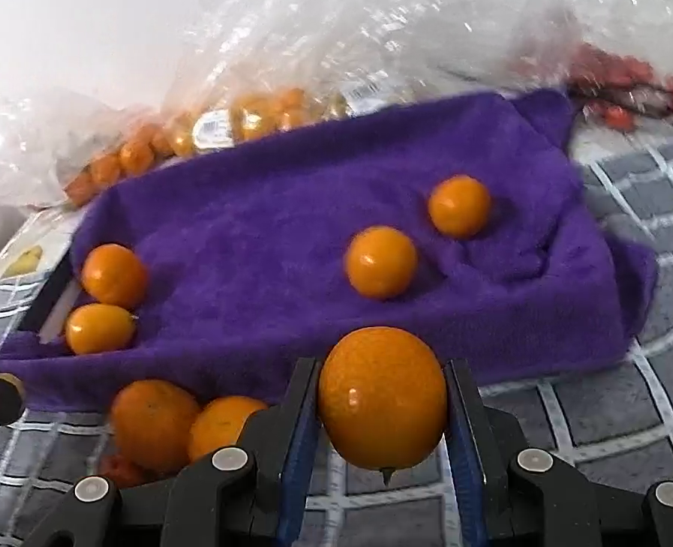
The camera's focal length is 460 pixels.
Q1. Which has more distance from the camera: the spot at (641, 447) or the spot at (607, 178)? Return JSON.
A1. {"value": "spot at (607, 178)"}

Q2. Which has more distance from the camera: the spot at (34, 31) or the spot at (22, 131)? Return JSON.
A2. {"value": "spot at (34, 31)"}

Q3. Which has more distance from the camera: the spot at (319, 497) or the spot at (616, 509)? Return JSON.
A3. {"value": "spot at (319, 497)"}

Q4. What's the distance between the spot at (22, 131) and the spot at (512, 544), in meters? Return JSON.
A4. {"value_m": 0.479}

